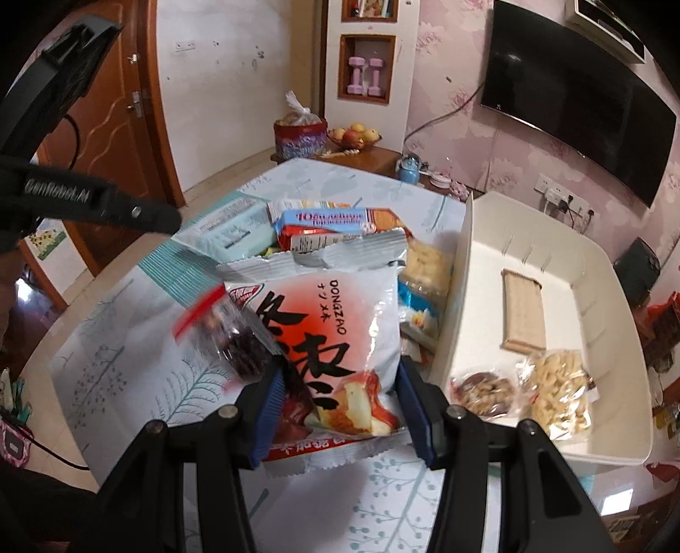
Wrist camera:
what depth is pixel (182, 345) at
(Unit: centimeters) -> 22.4
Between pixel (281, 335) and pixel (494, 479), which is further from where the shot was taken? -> pixel (494, 479)
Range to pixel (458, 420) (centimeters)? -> 6.6
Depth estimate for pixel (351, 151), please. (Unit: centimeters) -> 108.2
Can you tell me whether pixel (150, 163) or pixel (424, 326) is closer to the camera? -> pixel (424, 326)
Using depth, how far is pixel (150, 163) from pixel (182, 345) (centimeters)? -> 196.0
